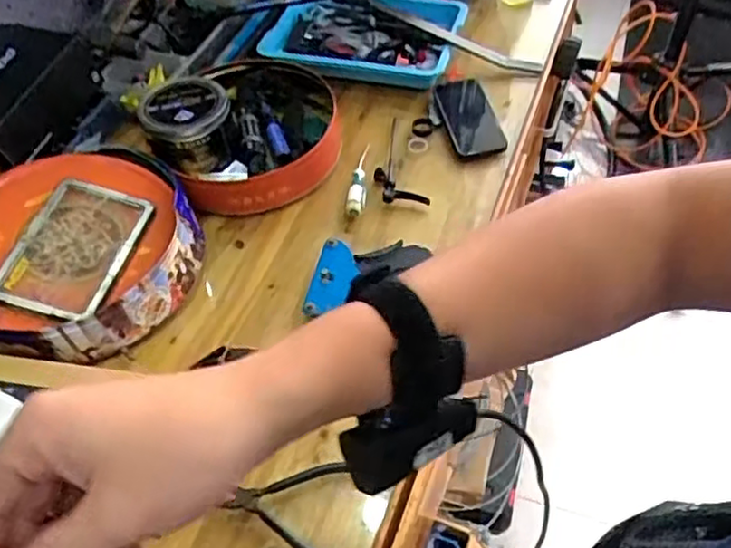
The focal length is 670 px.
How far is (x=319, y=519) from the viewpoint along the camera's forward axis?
0.670m

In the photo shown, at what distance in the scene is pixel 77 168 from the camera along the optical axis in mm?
904

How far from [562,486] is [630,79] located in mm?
1522

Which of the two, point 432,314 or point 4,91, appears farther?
point 4,91

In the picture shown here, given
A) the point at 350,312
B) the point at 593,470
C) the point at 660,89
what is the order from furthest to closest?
the point at 660,89 → the point at 593,470 → the point at 350,312

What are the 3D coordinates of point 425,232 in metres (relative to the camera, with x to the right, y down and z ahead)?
(0.085, -0.058, 0.933)

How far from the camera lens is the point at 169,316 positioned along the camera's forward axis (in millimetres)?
871

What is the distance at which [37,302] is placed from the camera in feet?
2.660

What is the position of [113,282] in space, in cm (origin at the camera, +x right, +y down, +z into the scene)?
(-30.2, 1.0, 83.5)

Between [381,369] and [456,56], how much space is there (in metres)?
0.914

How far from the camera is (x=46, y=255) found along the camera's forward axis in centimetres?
85.2

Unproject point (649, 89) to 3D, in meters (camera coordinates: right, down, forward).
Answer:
(0.959, -0.625, 2.212)

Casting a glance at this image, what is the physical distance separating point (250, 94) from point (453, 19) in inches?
16.42

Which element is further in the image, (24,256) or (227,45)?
(227,45)

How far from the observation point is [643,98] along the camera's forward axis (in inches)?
88.03

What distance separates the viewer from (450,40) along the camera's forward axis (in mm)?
1101

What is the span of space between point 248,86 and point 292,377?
0.873 metres

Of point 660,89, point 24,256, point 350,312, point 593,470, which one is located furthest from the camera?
point 660,89

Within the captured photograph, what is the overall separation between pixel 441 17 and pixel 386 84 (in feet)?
0.633

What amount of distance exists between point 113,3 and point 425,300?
110.5 centimetres

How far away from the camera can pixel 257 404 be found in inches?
10.60

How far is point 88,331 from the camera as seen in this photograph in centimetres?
78.8

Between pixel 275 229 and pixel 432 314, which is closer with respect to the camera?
pixel 432 314
